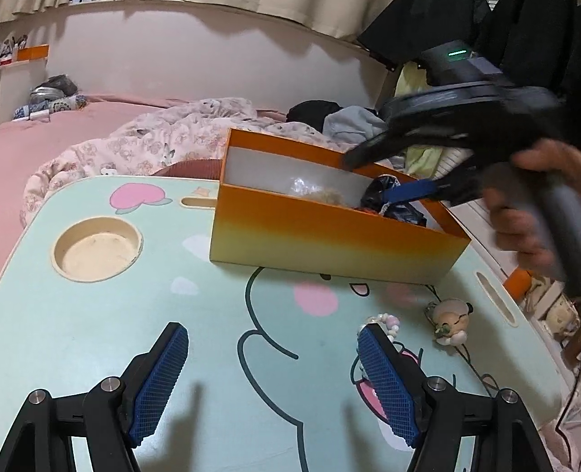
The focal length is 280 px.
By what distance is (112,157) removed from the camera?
1.804ft

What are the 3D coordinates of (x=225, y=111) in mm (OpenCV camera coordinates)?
(-274, -545, 1106)

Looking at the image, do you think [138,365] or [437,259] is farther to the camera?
[437,259]

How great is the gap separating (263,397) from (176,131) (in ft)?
2.29

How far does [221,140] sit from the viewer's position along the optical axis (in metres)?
0.63

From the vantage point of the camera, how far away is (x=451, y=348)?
0.21 m

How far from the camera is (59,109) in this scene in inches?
34.38

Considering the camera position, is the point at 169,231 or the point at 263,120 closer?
the point at 169,231

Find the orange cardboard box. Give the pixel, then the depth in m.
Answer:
(332, 233), 0.216 m

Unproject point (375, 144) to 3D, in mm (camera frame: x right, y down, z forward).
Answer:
(67, -72, 203)

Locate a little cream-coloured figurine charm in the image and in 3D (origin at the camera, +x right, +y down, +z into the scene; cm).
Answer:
(451, 321), at (14.2, 7.1, 20.4)

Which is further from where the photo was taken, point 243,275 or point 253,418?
point 243,275

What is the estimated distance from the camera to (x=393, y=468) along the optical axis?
118 mm

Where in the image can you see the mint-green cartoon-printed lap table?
(101, 340)

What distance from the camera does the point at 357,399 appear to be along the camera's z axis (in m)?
0.16

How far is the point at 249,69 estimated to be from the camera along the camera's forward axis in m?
1.24

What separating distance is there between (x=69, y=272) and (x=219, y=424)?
0.16 metres

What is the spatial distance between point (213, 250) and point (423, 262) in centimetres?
19.9

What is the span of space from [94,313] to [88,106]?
1.40 m

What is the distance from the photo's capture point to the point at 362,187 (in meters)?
0.34
